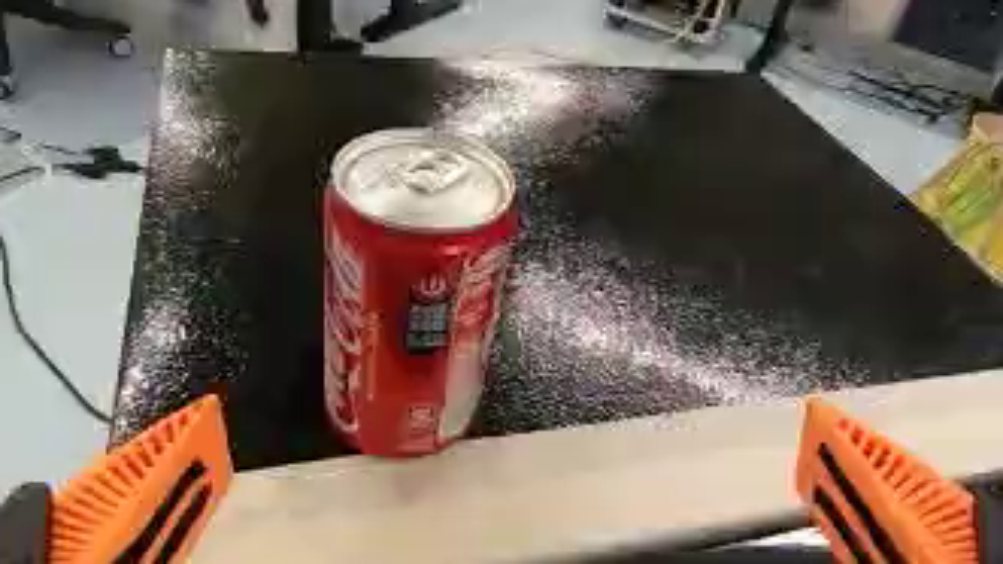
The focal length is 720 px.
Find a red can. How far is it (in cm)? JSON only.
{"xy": [416, 222], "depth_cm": 20.1}
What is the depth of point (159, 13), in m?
2.39
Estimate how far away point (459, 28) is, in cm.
275.6
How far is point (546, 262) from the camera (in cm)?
38.1
